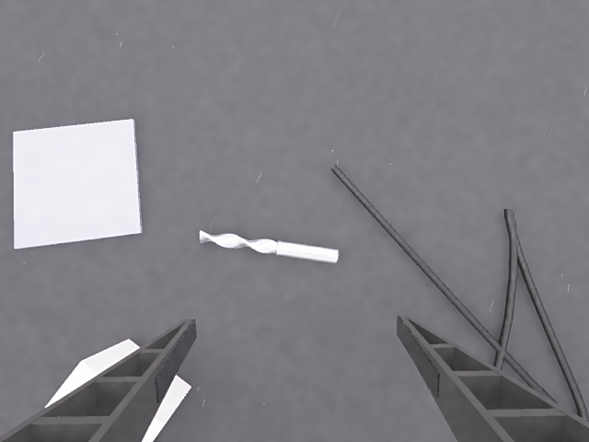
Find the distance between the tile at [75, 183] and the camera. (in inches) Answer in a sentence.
In camera coordinates, the tile at [75, 183] has a depth of 8.9 in.
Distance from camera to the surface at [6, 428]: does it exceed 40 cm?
No
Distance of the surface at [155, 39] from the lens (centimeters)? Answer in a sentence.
From where the picture was taken, the surface at [155, 39] is about 24.8 cm away.
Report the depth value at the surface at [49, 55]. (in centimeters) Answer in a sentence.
The estimated depth of the surface at [49, 55] from the camera is 24.3 cm.
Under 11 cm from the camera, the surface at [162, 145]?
No
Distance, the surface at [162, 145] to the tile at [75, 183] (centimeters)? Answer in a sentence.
The distance from the surface at [162, 145] to the tile at [75, 183] is 6.6 cm.
